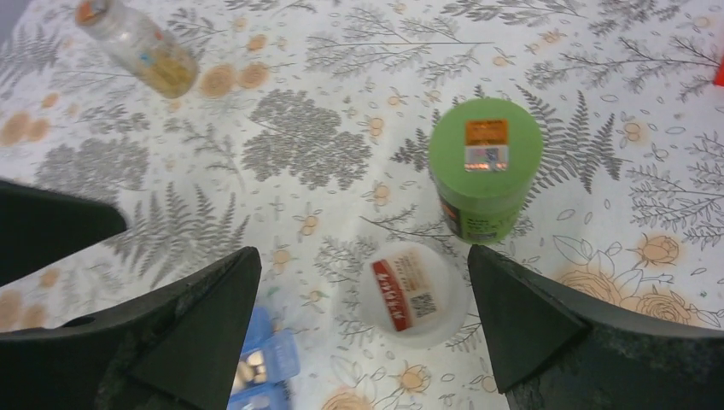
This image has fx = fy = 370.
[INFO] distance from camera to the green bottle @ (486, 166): 0.161m.
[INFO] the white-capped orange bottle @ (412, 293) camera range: 0.150m.
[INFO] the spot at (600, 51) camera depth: 0.271m.
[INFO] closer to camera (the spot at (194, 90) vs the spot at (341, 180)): The spot at (341, 180).
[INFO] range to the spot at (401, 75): 0.311m.
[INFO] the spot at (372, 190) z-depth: 0.288m.
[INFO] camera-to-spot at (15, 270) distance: 0.157m.
